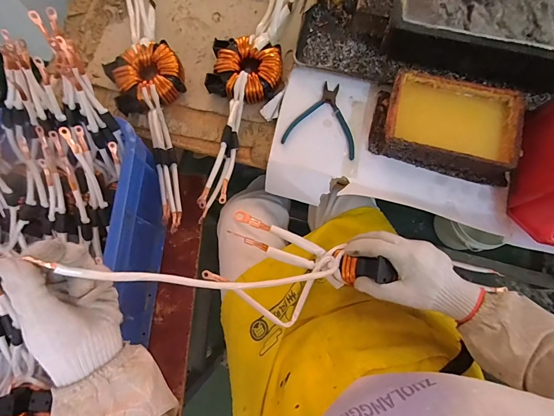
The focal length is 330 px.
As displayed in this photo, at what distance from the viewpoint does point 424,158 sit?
1.766ft

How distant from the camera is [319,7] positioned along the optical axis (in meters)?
0.637

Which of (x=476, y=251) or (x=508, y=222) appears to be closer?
(x=508, y=222)

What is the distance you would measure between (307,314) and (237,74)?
1.422ft

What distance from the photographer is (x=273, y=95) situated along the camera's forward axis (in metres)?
0.598

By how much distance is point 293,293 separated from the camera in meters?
0.515

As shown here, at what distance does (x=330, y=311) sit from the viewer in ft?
1.728

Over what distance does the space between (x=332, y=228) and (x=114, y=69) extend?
490 mm

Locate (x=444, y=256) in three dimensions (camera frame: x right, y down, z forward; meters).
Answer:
(0.220, 0.064, 0.430)

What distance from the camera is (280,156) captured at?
1.860 ft

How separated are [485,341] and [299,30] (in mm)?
579

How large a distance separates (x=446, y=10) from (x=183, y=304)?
2.291 feet

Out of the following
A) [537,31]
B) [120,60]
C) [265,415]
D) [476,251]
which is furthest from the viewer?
[476,251]

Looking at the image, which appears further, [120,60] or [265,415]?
[120,60]

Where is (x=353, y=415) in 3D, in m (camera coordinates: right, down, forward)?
(0.067, 0.181, 0.287)

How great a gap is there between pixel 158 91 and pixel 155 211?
220 mm

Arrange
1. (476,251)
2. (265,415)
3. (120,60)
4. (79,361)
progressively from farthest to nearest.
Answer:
(476,251) > (120,60) > (265,415) > (79,361)

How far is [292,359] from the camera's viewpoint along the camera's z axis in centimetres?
46.3

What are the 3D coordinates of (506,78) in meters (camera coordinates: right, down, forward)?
(0.398, -0.225, 0.569)

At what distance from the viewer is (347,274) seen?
0.451 meters

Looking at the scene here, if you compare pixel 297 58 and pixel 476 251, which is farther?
pixel 476 251

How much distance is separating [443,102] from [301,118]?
23.7 centimetres

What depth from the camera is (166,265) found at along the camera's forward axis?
650mm
